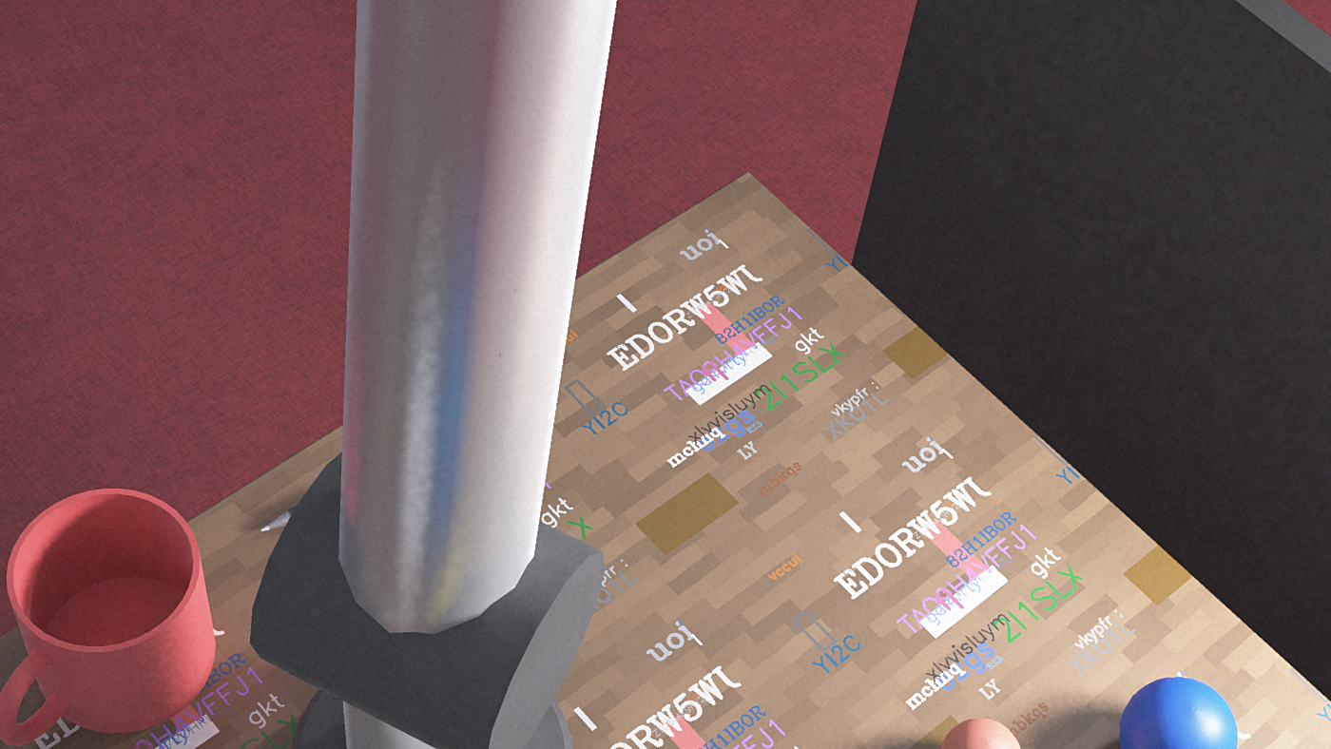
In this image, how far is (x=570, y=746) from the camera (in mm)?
1015

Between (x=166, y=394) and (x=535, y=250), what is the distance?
1.315m

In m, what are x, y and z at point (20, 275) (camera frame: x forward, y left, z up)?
(1.995, 0.600, 0.092)

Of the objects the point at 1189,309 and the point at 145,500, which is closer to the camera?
the point at 145,500

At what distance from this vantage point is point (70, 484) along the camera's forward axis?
1.870 metres

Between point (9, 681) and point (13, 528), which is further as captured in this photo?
point (13, 528)

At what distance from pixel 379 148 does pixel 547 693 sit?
32.0 cm

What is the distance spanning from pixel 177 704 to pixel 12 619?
2.677ft

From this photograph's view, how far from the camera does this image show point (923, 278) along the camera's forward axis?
57.09 inches

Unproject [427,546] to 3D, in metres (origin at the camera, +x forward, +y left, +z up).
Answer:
(0.789, 0.088, -0.063)

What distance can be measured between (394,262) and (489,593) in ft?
0.601

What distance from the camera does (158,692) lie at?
3.329ft

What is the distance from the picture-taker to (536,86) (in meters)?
0.625

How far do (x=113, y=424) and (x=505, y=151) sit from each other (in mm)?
1347

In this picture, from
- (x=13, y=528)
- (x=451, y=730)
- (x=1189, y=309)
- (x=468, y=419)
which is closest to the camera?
(x=468, y=419)

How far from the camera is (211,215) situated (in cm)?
205.4

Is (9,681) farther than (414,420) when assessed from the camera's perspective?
Yes

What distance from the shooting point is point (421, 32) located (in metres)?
0.611

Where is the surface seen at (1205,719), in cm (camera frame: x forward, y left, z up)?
(102.4, -25.8, -16.5)

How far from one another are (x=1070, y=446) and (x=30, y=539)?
0.702 metres

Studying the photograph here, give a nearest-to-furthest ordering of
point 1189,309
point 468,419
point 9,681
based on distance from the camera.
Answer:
point 468,419
point 9,681
point 1189,309

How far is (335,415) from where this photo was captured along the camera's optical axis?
6.344ft

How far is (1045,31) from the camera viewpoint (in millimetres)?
1225
